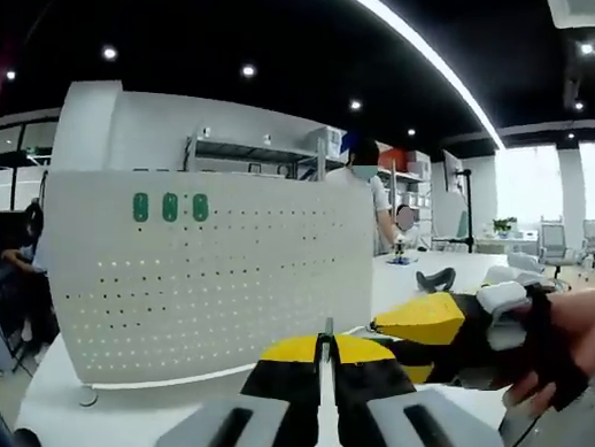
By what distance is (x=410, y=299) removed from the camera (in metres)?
0.778

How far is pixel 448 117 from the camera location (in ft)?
12.287

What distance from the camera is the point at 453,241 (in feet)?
5.826

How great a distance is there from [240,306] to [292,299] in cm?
11.1

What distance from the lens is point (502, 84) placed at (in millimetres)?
2190

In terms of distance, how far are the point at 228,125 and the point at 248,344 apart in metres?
2.916

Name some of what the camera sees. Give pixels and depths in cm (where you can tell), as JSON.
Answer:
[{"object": "office chair", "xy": [551, 246]}, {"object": "plate stand people", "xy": [368, 176]}, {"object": "white perforated mounting plate", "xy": [234, 285], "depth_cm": 41.2}, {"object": "white table", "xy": [121, 423]}]

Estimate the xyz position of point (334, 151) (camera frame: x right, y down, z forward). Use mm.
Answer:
(490, -972, 3134)

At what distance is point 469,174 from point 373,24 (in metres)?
1.833

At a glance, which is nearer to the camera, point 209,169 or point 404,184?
point 209,169

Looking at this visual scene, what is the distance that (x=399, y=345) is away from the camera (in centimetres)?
12.4

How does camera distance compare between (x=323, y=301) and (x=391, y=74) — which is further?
(x=391, y=74)

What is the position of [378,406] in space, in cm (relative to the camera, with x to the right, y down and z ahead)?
(2.0, 4.9, 4.9)

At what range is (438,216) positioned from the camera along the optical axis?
484.1 cm

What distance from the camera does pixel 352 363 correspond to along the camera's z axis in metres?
0.075

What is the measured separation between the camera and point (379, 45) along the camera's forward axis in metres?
2.160

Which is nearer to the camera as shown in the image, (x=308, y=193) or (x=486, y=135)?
(x=308, y=193)

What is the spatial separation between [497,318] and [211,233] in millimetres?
392
